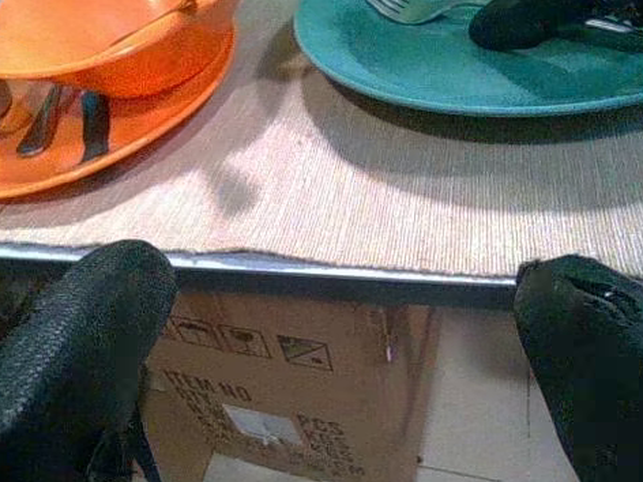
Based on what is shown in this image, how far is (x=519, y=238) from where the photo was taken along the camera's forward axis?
20.4 centimetres

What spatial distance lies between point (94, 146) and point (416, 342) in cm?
44.4

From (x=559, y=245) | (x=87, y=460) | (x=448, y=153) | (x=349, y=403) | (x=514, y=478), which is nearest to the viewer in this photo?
(x=87, y=460)

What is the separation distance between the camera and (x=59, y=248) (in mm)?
251

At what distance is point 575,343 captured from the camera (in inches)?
3.19

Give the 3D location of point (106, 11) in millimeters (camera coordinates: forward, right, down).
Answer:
(345, -139, -148)

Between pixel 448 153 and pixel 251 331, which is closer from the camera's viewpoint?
pixel 448 153

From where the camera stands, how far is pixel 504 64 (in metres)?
0.27

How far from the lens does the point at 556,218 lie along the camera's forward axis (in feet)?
0.68

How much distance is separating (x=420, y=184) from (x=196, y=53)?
0.14 metres

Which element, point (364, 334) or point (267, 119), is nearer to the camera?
point (267, 119)

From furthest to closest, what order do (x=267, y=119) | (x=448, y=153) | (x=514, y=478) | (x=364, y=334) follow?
(x=514, y=478) → (x=364, y=334) → (x=267, y=119) → (x=448, y=153)

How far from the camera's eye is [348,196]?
234 mm

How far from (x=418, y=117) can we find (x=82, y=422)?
8.70 inches

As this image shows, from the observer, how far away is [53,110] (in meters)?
0.32

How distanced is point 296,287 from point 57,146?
0.557ft

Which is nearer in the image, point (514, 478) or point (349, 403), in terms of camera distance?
point (349, 403)

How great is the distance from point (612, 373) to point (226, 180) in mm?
205

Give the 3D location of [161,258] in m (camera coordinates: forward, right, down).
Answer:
(0.095, -0.028, 0.003)

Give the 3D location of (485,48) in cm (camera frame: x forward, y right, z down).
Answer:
(27.8, 8.2, -9.7)

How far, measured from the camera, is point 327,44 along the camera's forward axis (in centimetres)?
27.0

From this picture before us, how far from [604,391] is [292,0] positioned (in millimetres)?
347

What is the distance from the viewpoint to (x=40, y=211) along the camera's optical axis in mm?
267
